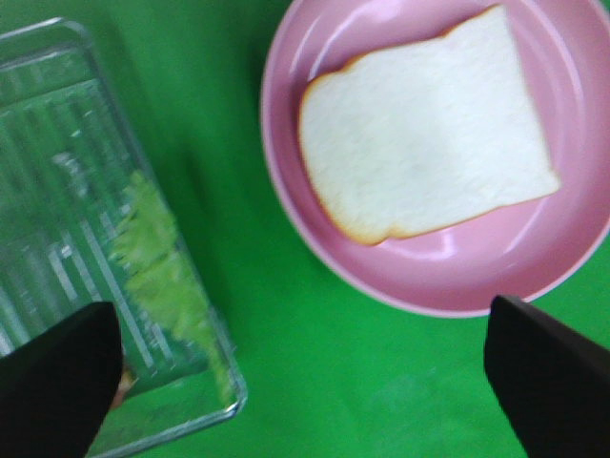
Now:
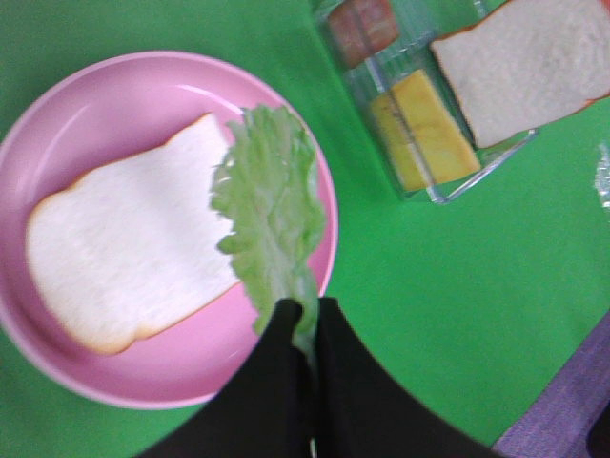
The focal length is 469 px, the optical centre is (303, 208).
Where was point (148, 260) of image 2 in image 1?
[411, 161]
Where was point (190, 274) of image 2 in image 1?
[451, 185]
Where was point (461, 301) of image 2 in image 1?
out of view
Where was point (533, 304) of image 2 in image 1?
out of view
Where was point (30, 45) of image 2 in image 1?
out of view
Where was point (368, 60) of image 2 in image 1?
out of view
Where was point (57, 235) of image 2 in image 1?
[330, 114]
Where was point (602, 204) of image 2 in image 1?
out of view
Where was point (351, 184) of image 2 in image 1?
out of view
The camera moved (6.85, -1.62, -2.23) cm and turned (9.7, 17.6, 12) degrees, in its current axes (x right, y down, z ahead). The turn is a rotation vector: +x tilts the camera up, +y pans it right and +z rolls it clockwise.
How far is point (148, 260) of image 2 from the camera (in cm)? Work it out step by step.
In image 1: (411, 161)
Lens distortion: small
Without the rotation = (411, 161) rotated by (-9.7, -17.6, -12) degrees = (262, 235)
Disparity in x = 262 - 148 = 114 px
Pixels from centre = 262 - 303 = -41 px
Depth = (focal length × move right - pixels from centre × move ahead) / disparity = (469 × 6.85 - (-41) × (-2.23)) / 114 = (3212.65 - 91.43) / 114 = 3121.22 / 114 = 27.4 cm
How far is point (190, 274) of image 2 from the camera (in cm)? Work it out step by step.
In image 1: (451, 185)
Lens distortion: small
Without the rotation = (451, 185) rotated by (-9.7, -17.6, -12) degrees = (304, 250)
Disparity in x = 304 - 190 = 114 px
Pixels from centre = 304 - 303 = 1 px
Depth = (focal length × move right - pixels from centre × move ahead) / disparity = (469 × 6.85 - 1 × (-2.23)) / 114 = (3212.65 - (-2.23)) / 114 = 3214.88 / 114 = 28.2 cm
